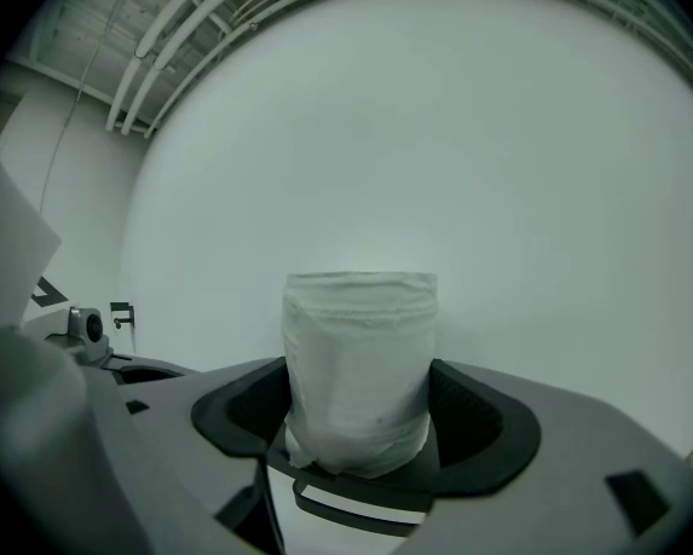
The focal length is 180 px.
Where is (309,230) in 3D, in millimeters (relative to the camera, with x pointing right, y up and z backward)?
(-41, 51, -192)

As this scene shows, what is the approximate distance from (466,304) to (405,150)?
16.0cm

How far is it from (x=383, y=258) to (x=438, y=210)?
0.065 m

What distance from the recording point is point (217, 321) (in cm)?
23.8

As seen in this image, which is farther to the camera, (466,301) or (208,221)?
(208,221)

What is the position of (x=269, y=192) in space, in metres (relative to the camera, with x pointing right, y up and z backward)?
(-0.104, 0.111, -0.221)

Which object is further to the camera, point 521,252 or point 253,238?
point 253,238

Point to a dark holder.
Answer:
[393,490]

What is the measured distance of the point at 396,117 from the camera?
6.45 inches

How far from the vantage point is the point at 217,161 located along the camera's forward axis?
0.905 feet

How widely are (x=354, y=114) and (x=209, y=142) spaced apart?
0.348m

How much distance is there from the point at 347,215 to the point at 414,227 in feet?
0.217

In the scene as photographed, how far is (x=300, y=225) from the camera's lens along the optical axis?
19.7cm

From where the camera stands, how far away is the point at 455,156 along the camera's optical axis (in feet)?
0.458

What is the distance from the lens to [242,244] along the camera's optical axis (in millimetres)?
230

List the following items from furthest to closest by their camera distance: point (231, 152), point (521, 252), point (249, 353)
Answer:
point (231, 152) > point (249, 353) > point (521, 252)

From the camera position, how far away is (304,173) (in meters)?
0.202

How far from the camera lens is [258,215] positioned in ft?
0.733
